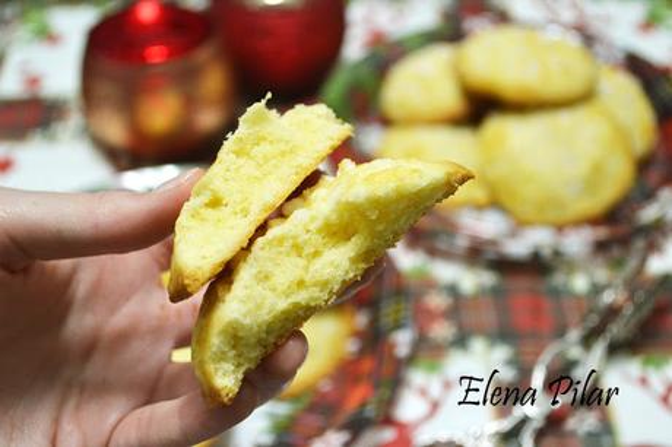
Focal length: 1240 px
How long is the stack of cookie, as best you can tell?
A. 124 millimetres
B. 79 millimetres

A. 124 millimetres

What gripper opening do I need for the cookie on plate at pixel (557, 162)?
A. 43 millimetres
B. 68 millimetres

B. 68 millimetres

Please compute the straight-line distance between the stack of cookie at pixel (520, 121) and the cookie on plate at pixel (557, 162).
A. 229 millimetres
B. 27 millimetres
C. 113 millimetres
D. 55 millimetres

B. 27 millimetres

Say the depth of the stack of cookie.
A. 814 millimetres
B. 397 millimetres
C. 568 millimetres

C. 568 millimetres

